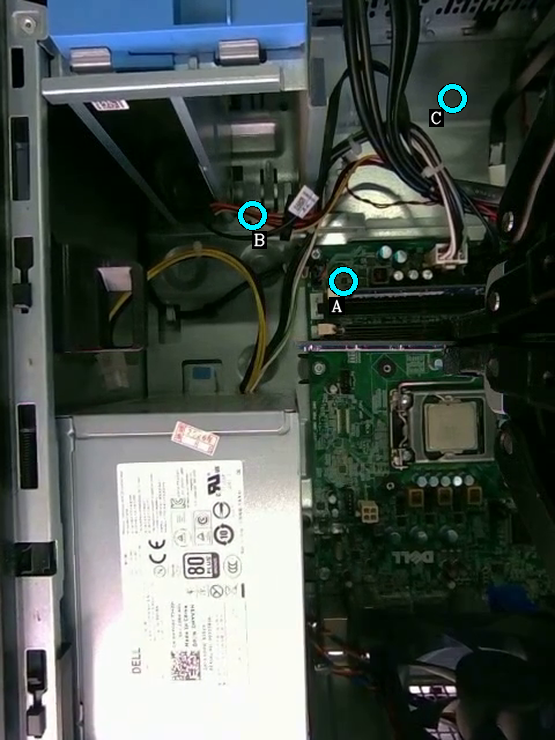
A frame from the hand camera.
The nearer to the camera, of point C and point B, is point B.
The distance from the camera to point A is 29.0 cm.
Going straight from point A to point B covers 7.1 cm.
